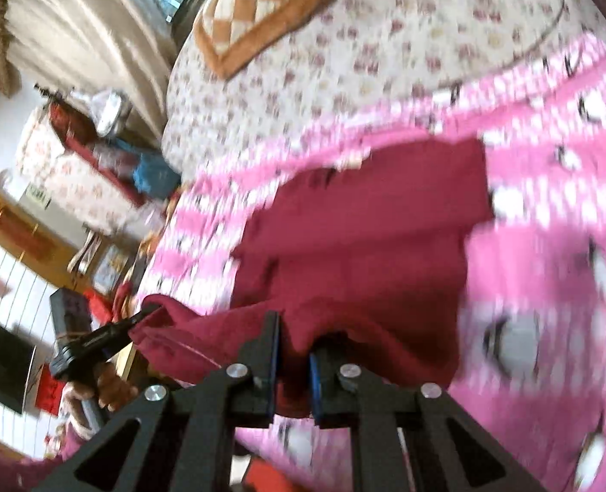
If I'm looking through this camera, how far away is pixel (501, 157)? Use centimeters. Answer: 23.5 cm
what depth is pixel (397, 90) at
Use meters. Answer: 0.365 m
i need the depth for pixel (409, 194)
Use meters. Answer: 0.269 m
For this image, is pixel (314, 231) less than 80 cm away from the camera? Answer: yes
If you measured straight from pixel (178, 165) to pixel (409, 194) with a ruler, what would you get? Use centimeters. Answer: 99.8 cm
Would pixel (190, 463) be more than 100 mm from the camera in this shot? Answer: no
